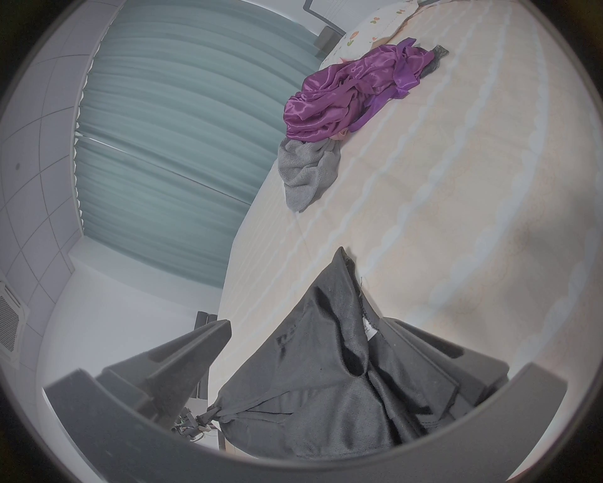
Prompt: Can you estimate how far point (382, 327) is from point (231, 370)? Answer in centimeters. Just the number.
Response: 57.0

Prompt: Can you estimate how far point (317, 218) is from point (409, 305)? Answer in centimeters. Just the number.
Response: 21.4

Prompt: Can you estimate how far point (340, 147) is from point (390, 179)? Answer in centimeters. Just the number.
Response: 19.0

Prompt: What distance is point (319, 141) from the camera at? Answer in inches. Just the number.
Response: 11.4

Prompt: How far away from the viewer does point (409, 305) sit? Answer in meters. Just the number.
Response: 0.117

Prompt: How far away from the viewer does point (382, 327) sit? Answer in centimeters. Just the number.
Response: 8.2

